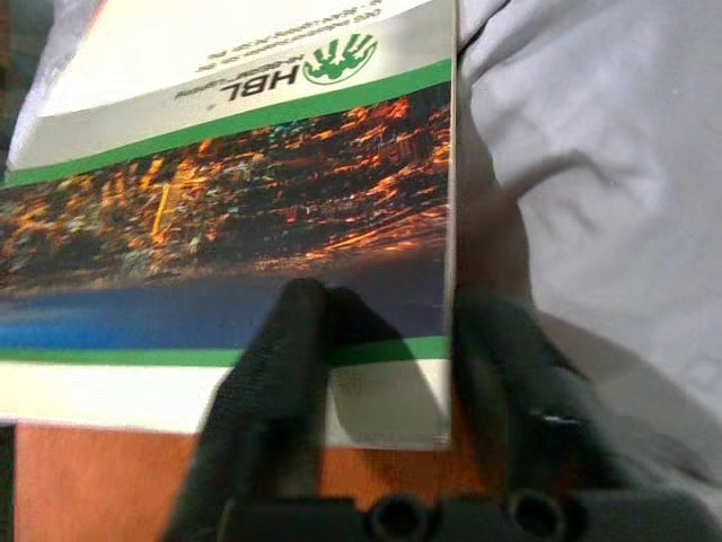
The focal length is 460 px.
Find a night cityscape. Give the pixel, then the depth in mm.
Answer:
[227,192], 145 mm

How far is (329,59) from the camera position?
0.521 ft

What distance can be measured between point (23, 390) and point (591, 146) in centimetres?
17.6

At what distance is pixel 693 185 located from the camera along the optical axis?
10.5cm

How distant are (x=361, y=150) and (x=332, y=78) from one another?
1.48 inches

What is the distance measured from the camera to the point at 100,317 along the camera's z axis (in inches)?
5.46

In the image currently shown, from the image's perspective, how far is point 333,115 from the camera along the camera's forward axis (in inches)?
5.69

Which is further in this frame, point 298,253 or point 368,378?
point 298,253

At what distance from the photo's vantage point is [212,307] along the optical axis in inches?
4.85

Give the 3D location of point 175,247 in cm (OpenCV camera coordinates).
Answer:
(-5.8, -0.6, 14.1)

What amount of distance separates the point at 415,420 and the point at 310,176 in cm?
7.6

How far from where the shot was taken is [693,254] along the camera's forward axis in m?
0.10

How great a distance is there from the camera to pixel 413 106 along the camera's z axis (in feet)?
0.44

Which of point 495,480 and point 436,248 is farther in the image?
point 436,248

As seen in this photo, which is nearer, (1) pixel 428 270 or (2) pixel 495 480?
(2) pixel 495 480

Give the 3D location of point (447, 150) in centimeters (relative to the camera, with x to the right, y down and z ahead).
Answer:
(2.3, -3.1, 12.3)

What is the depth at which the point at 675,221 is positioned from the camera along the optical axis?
106mm

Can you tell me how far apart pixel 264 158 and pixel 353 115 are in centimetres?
3.1
